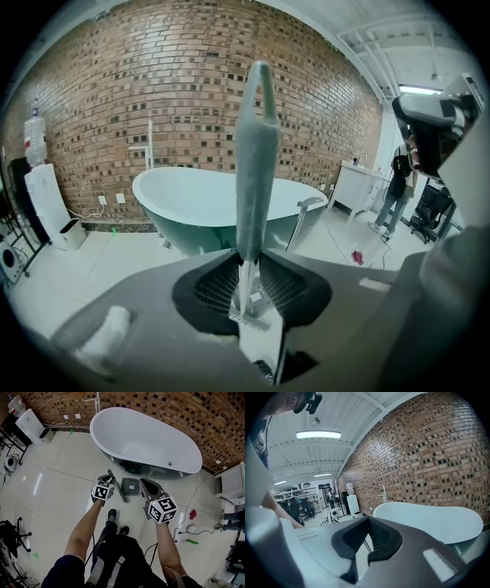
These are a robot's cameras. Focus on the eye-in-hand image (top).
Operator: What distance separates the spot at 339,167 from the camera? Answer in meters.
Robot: 1.439 meters from the camera.
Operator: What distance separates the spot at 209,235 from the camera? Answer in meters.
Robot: 0.322 meters from the camera.
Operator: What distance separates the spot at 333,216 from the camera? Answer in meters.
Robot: 1.499 meters from the camera.
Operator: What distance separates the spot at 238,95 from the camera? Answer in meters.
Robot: 0.720 meters from the camera.
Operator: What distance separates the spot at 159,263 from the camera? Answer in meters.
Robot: 0.685 meters from the camera.
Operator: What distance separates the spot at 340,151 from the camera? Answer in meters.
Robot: 1.316 meters from the camera.
